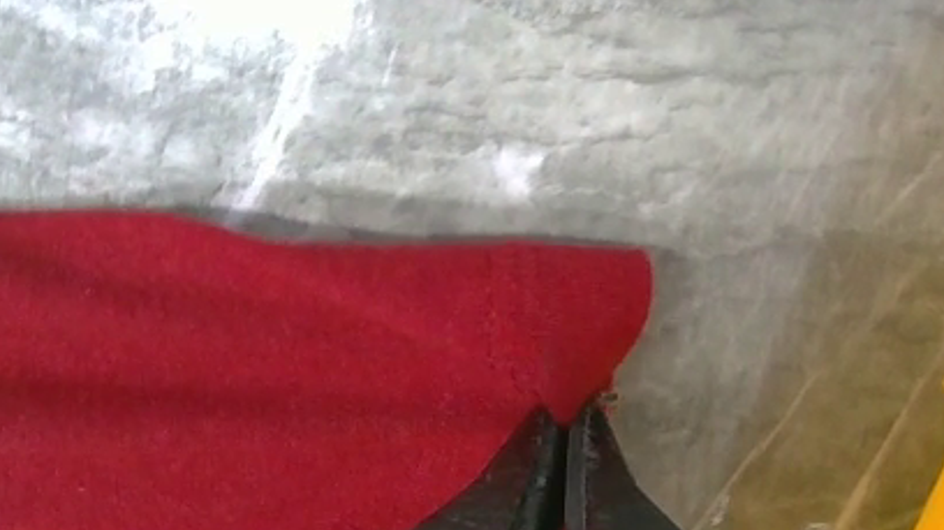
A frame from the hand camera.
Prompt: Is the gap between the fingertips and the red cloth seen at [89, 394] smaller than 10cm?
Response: Yes

